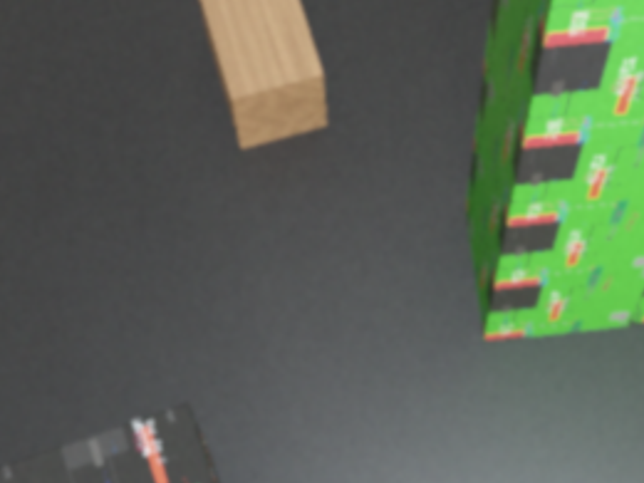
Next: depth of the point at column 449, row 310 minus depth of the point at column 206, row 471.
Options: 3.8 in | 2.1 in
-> 3.8 in
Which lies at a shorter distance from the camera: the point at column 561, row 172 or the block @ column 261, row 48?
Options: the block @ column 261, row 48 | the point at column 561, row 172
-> the point at column 561, row 172
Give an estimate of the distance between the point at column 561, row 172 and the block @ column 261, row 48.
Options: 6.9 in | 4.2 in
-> 6.9 in
